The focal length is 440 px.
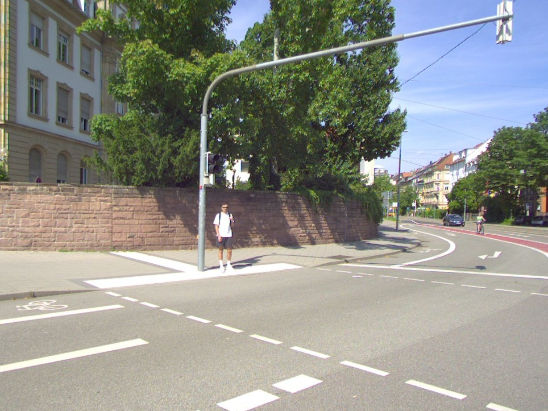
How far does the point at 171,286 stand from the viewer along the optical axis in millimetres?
9436

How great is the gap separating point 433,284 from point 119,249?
1024 centimetres

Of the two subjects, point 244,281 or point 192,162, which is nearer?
point 244,281

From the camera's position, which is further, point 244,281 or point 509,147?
point 509,147

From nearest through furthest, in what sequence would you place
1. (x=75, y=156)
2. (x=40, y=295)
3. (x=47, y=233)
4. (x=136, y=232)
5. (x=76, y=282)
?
(x=40, y=295), (x=76, y=282), (x=47, y=233), (x=136, y=232), (x=75, y=156)

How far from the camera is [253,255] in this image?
16.0 metres

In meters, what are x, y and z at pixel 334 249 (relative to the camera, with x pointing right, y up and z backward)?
(2.53, -1.79, -19.37)

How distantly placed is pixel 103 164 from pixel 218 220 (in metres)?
5.76

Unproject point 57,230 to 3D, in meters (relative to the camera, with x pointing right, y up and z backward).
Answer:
(-7.48, -0.84, -14.41)

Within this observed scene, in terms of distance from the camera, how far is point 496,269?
14.3m

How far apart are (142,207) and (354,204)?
42.9ft

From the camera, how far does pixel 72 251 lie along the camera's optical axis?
1451cm

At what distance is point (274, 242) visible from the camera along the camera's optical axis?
64.4 ft

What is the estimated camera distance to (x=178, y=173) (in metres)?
15.3

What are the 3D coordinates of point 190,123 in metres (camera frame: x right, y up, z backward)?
(-3.18, 3.01, -16.67)

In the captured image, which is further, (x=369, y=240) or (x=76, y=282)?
(x=369, y=240)

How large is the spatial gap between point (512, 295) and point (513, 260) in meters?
8.71

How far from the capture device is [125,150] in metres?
16.3

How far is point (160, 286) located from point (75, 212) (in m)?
7.09

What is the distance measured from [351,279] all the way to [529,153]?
2459 inches

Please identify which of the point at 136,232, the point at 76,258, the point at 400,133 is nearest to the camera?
the point at 76,258

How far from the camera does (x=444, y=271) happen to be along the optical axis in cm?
1347

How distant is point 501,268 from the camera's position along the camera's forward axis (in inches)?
572
